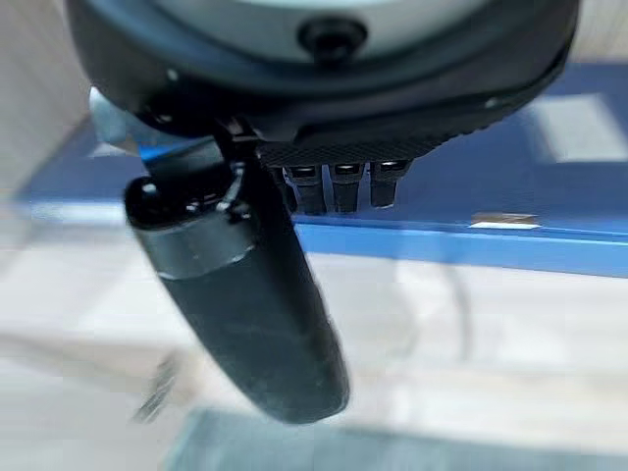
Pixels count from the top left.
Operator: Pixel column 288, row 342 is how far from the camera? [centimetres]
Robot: around 7.3 centimetres
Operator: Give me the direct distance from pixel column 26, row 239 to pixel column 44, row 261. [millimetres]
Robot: around 36 millimetres
